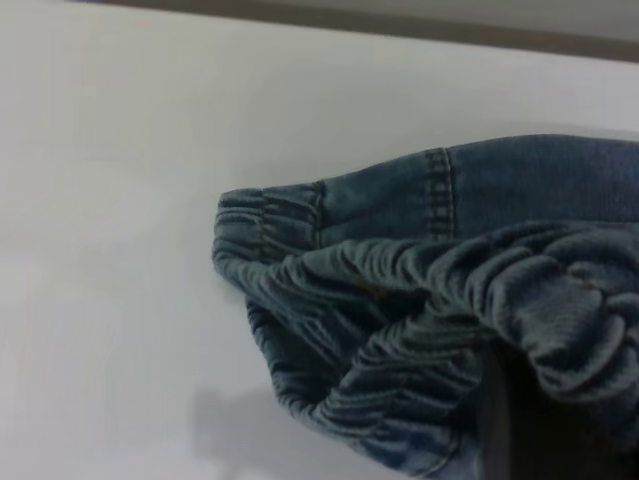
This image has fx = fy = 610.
Could you tell me how far apart the surface at 247,385 and the surface at 58,347 really are? I need it in centimetres. Number only.
Answer: 7.9
Could you tell me how far apart the surface at 543,35 and the surface at 362,40 really are? I need it in centimetres. Number only.
Answer: 8.8
Could you tell me how far apart the surface at 51,268 and the surface at 114,296 really are? I need it in centimetres. Number only.
Answer: 2.9
From the camera, how far is the surface at 114,296? I need it in centimetres. Number only.
Answer: 26.0
Which one's further back, the surface at 543,35 or the surface at 247,385?
Answer: surface at 543,35
Quick one: depth of the surface at 51,268? I need it in centimetres. Number only.
Answer: 26.0
